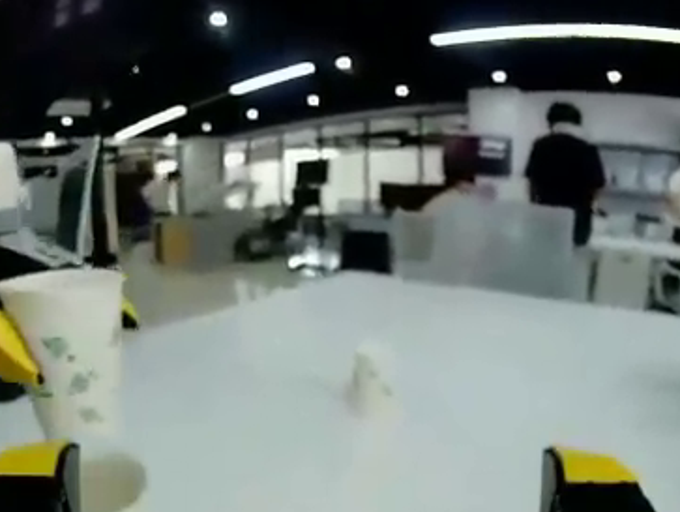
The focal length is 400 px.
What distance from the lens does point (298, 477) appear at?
0.34 metres

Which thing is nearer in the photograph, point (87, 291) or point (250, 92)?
point (87, 291)

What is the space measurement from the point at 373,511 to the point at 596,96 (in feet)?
17.51

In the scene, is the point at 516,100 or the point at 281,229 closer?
the point at 516,100

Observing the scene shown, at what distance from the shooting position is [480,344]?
2.275ft

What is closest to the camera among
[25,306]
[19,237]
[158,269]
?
[25,306]

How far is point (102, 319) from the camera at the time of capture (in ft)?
0.52

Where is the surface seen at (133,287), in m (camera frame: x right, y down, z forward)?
(-2.532, 0.375, 4.430)

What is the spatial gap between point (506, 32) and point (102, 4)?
11.377 feet

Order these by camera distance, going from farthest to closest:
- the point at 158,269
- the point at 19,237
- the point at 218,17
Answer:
the point at 158,269, the point at 218,17, the point at 19,237

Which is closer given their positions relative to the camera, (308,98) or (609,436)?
(609,436)

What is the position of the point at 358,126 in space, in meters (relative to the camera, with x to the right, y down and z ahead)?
(0.308, -1.977, 5.868)

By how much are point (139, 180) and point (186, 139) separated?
98.4 cm

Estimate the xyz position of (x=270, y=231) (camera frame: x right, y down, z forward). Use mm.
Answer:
(-1035, -370, 5910)

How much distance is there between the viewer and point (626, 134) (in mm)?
3769

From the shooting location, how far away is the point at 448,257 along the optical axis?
121.0 centimetres

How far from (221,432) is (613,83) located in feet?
18.00

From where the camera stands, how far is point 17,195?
200 millimetres

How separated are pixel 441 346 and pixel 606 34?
3543mm

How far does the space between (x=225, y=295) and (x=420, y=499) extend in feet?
13.37

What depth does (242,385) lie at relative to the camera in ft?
1.75

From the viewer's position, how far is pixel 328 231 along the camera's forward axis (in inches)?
235.49

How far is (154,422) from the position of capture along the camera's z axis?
16.34 inches
